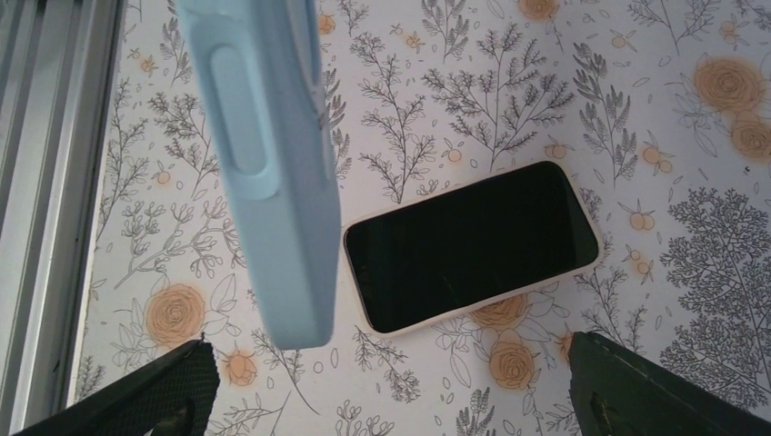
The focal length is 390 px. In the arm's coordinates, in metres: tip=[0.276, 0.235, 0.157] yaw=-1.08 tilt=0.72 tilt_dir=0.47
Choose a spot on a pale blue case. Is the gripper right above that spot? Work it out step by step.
Pale blue case: at (250, 36)
Going straight down, the gripper lands at: (395, 343)
Gap right in the picture: about -0.019 m
Gap up in the picture: about 0.047 m
Picture right, in the arm's axes = (cos(yaw), sin(yaw)) = (cos(-1.08), sin(-1.08)) = (0.471, -0.882)
Picture up, in the arm's axes = (-sin(yaw), cos(yaw)) = (0.882, 0.471)
Move = gap right * picture right + gap up * picture up = -0.019 * (0.471, -0.882) + 0.047 * (0.882, 0.471) = (0.033, 0.039) m
New position = tip + move = (0.276, 0.235) + (0.033, 0.039) = (0.309, 0.274) m
Distance to move = sqrt(0.033^2 + 0.039^2) = 0.051 m
Lined up (within 0.02 m)? 0.051 >= 0.02, so no
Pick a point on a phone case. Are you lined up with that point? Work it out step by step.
Phone case: at (590, 267)
Going straight down, the gripper lands at: (395, 343)
Gap right in the picture: about 0.116 m
Gap up in the picture: about 0.043 m
Picture right, in the arm's axes = (cos(yaw), sin(yaw)) = (cos(-1.08), sin(-1.08)) = (0.471, -0.882)
Picture up, in the arm's axes = (-sin(yaw), cos(yaw)) = (0.882, 0.471)
Move = gap right * picture right + gap up * picture up = 0.116 * (0.471, -0.882) + 0.043 * (0.882, 0.471) = (0.093, -0.082) m
New position = tip + move = (0.276, 0.235) + (0.093, -0.082) = (0.369, 0.153) m
Distance to move = sqrt(0.093^2 + (-0.082)^2) = 0.124 m
Lined up (within 0.02 m)? 0.124 >= 0.02, so no
